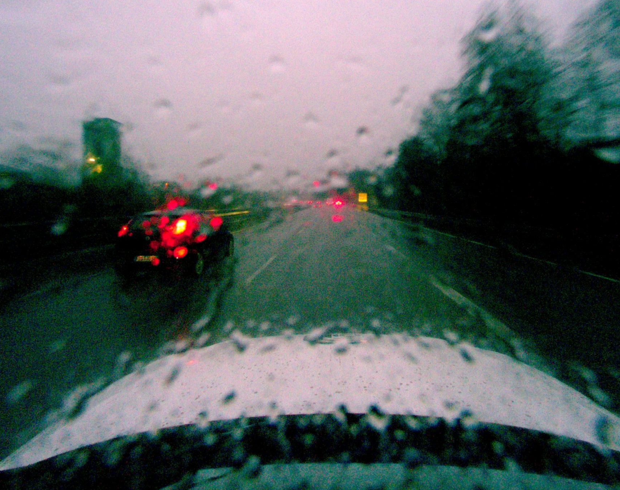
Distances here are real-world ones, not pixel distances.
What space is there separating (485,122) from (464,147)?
6048 mm

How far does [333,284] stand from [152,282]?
310cm

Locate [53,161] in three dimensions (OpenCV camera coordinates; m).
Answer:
(-18.52, -6.05, 25.83)

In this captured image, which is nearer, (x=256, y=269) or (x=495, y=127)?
(x=256, y=269)

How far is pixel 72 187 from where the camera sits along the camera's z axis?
2803 centimetres

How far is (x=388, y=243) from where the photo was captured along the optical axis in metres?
12.8

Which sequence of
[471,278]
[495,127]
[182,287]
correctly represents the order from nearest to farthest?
[182,287] → [471,278] → [495,127]

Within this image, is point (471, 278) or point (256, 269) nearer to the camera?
point (471, 278)

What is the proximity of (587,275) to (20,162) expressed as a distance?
3329 cm

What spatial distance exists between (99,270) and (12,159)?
1090 inches

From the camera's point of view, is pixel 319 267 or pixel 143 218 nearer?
pixel 143 218

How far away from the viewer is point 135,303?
5.73 m

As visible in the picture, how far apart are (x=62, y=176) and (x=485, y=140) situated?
30.6 metres

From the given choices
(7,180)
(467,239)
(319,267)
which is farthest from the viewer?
(7,180)

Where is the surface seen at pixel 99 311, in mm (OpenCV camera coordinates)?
(-3098, 944, 5533)

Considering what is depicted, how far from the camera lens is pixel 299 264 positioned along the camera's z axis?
8957 mm

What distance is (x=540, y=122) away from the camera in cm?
1701

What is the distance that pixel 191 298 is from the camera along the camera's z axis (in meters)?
6.11

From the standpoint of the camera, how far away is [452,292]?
5.99 m

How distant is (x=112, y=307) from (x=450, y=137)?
22.6 metres

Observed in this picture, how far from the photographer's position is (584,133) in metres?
17.2

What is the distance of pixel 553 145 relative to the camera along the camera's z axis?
17.3 m

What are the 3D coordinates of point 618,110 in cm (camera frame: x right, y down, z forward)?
(1537, -652, 1592)
